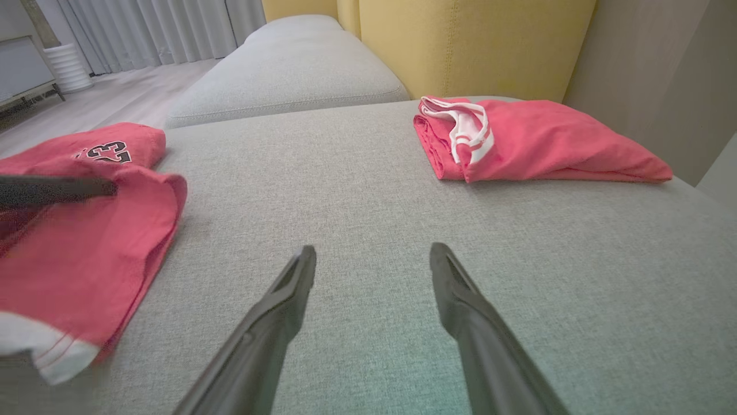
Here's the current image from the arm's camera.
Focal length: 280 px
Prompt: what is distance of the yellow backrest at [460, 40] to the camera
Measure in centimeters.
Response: Looks like 52.4 centimeters.

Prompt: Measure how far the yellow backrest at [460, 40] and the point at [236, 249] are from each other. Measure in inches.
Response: Somewhere around 22.1 inches.

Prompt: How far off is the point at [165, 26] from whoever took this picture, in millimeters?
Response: It's roughly 2974 millimeters from the lens.

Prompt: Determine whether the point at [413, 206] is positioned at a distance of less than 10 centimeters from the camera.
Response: No

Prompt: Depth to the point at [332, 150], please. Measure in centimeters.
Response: It's about 29.4 centimeters away.

